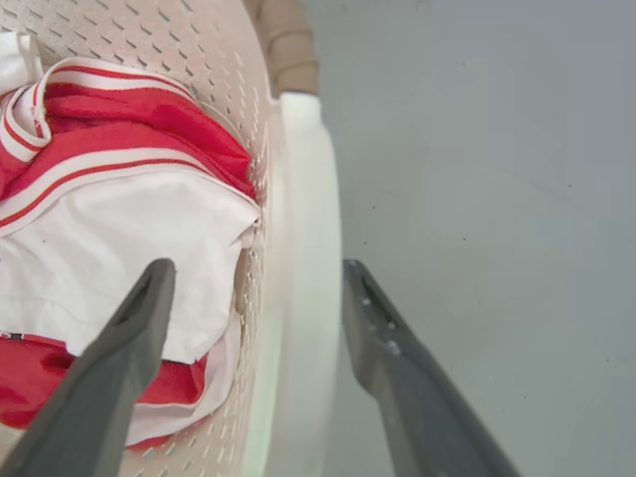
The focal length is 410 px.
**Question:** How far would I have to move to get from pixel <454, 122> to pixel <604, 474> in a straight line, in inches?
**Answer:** I'd say 9 inches.

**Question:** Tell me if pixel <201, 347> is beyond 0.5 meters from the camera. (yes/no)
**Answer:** no

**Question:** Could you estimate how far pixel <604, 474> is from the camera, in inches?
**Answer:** I'd say 11 inches.

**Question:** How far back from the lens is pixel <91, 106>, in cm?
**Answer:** 20 centimeters or so.

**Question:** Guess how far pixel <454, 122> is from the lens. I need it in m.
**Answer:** I'd estimate 0.25 meters.

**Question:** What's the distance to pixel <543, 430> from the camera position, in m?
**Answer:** It's about 0.27 meters away.

